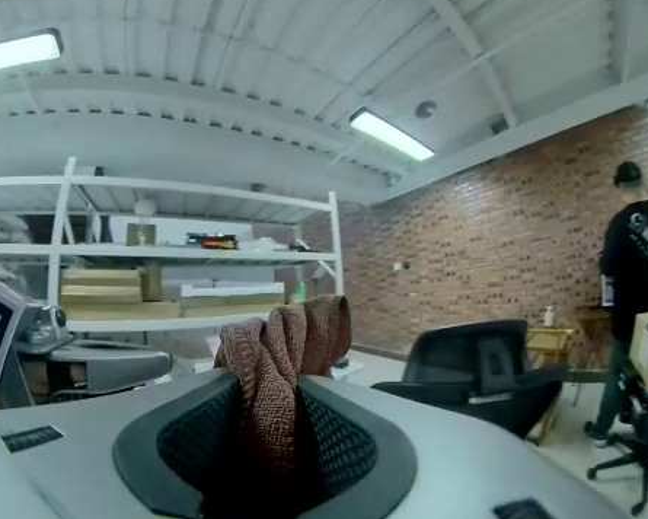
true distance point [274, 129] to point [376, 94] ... 1.4 m
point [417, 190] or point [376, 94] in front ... point [376, 94]
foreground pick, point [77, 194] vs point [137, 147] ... point [77, 194]
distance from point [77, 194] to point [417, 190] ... 4.5 m
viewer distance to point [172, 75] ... 1.4 m
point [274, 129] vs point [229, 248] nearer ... point [229, 248]
